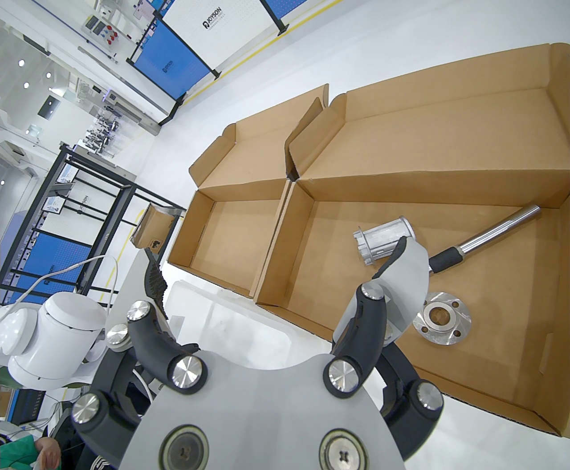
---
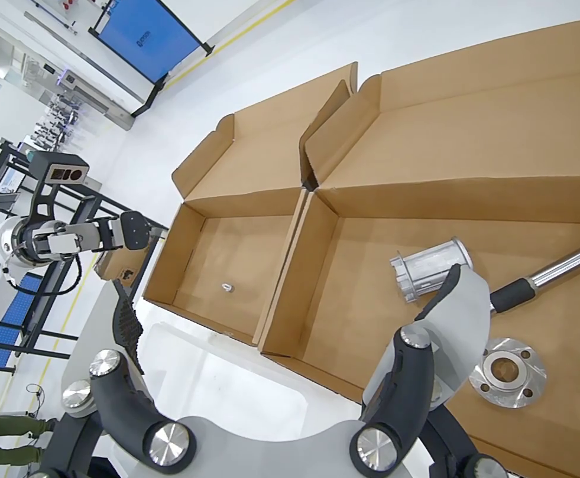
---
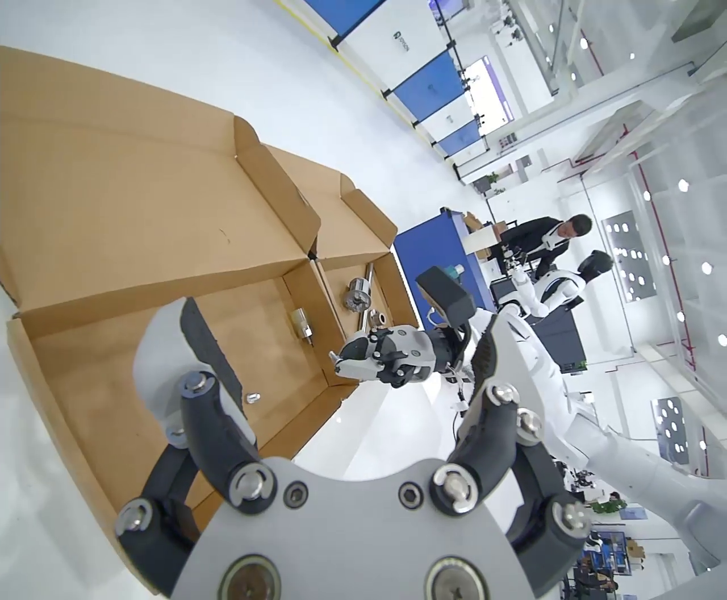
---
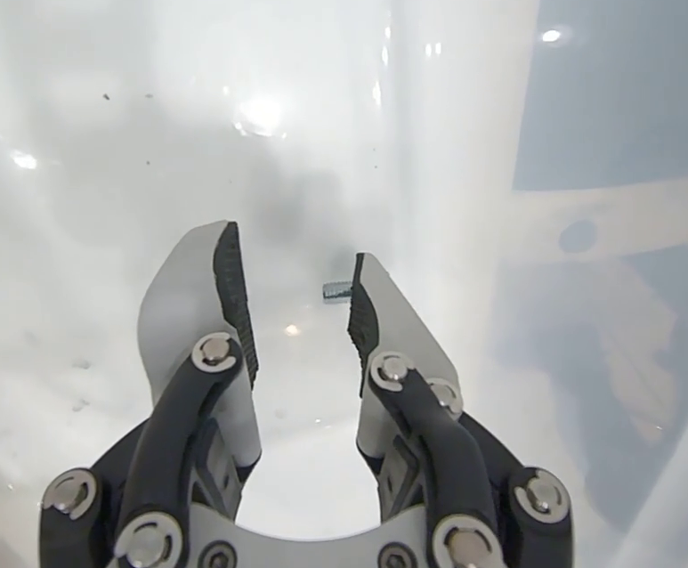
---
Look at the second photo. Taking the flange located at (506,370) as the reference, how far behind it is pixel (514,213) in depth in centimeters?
4

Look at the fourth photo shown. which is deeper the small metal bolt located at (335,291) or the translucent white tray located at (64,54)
small metal bolt

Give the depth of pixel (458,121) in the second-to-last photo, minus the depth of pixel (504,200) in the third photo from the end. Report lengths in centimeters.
478

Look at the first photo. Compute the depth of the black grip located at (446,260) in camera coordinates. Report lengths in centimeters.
23

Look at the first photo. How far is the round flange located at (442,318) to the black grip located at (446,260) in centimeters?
6

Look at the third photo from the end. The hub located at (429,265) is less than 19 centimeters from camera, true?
No

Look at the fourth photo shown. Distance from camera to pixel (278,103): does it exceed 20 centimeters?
No

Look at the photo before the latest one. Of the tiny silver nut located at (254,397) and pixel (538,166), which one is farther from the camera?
pixel (538,166)

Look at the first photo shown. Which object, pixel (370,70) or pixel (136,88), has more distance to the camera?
pixel (136,88)

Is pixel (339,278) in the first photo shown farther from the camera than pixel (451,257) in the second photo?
Yes

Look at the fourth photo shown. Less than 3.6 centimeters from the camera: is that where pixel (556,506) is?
No

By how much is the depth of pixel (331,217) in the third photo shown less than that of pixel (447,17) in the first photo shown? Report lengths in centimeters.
54

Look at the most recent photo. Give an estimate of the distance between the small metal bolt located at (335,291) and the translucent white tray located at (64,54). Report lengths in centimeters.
10

